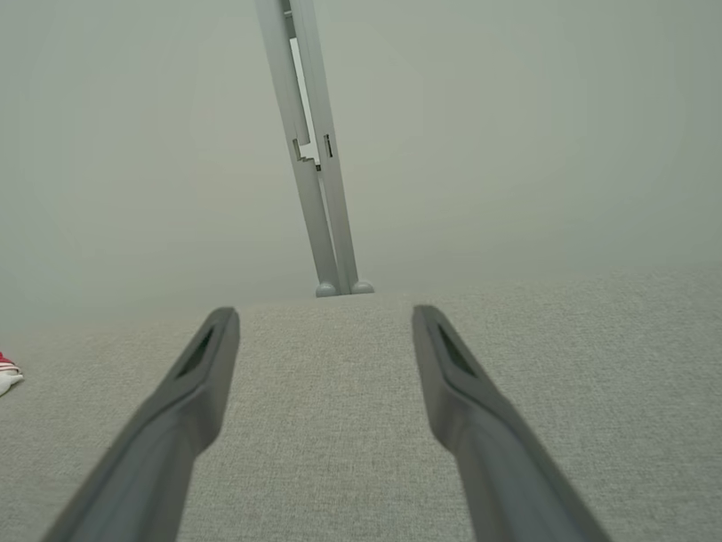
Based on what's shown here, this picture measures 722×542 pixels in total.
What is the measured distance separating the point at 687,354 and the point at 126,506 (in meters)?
0.377

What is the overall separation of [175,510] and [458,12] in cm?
69.4

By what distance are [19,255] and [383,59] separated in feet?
2.720

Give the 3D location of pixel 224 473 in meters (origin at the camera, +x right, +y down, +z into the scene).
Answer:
(-0.087, 0.131, 0.272)

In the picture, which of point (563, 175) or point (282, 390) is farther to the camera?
point (563, 175)

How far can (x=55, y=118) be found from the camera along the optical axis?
0.726 metres

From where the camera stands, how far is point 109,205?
0.789 meters

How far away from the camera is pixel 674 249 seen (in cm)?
73.4

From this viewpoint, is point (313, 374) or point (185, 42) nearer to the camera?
point (313, 374)

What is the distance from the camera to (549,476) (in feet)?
0.223

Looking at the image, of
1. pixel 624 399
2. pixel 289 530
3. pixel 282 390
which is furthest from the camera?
pixel 282 390

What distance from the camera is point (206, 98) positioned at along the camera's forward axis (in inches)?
27.43

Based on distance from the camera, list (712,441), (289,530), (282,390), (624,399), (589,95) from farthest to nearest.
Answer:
1. (589,95)
2. (282,390)
3. (624,399)
4. (712,441)
5. (289,530)

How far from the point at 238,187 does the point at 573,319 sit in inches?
22.36

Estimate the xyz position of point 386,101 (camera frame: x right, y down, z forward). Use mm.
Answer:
(37, -253, 673)

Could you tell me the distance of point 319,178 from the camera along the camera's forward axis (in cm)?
73.8

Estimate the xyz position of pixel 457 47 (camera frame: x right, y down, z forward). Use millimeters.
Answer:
(133, -310, 637)

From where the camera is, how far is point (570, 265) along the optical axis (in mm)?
756

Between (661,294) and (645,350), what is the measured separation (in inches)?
3.92

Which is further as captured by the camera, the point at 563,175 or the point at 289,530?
the point at 563,175

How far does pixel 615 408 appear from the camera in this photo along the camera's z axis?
0.289m

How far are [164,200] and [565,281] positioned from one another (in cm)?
66.1

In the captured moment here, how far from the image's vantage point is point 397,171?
2.348 ft
